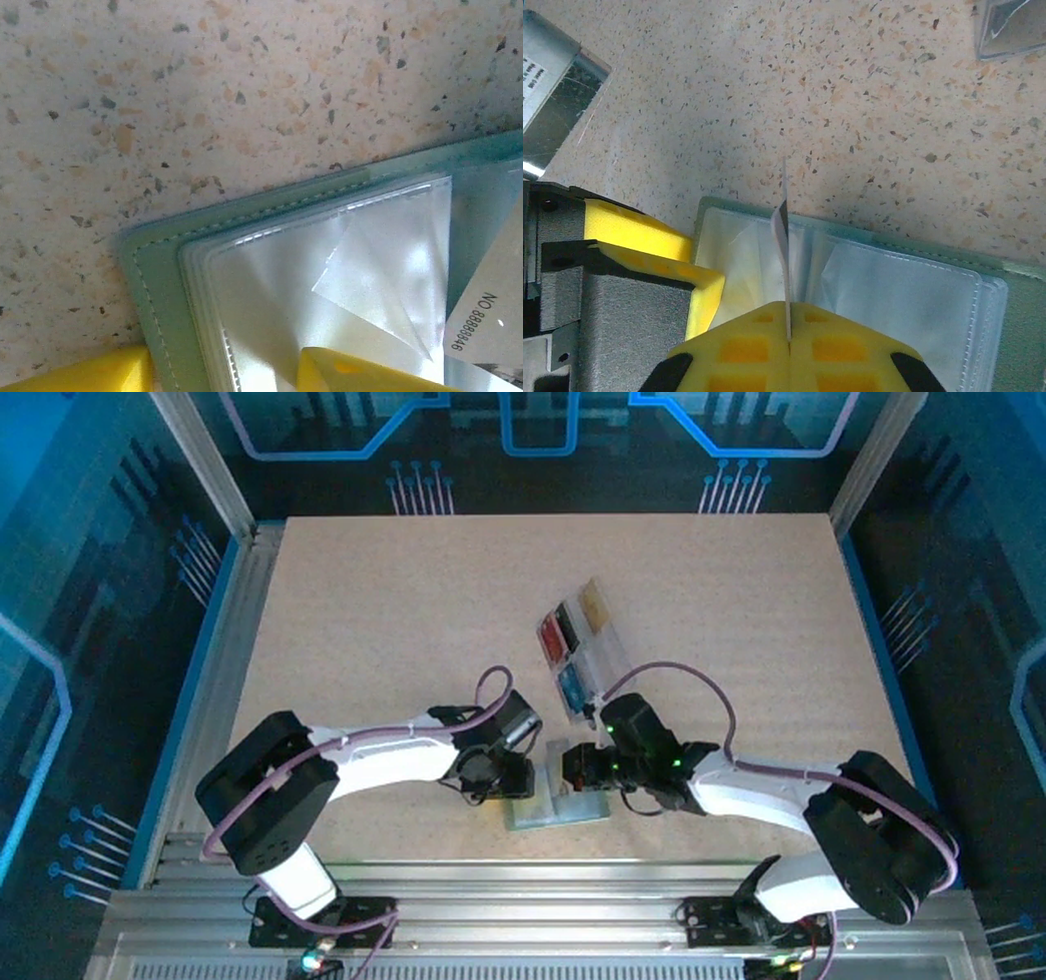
1. How long is a straight line from the fingertips to the printed number @ 491,303 (cm)?
Approximately 6.5 centimetres.
